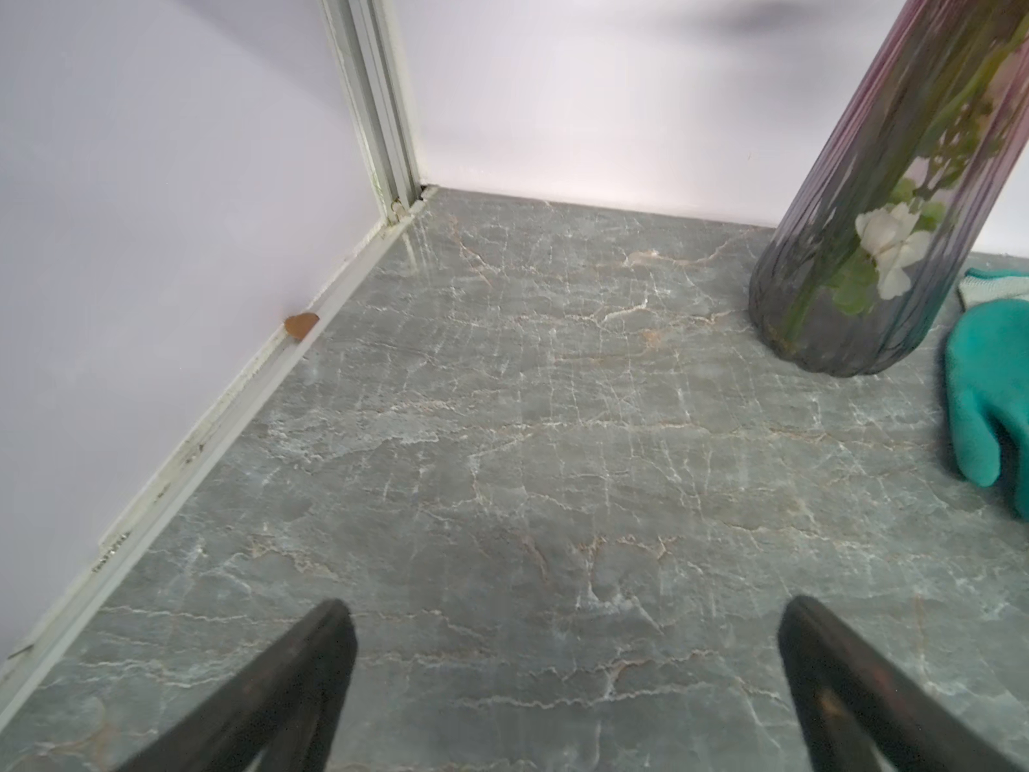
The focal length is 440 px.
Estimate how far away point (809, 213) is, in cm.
24.2
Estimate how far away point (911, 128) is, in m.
0.20
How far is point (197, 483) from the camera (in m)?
0.22
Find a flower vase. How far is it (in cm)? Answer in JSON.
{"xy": [857, 271], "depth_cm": 23.3}
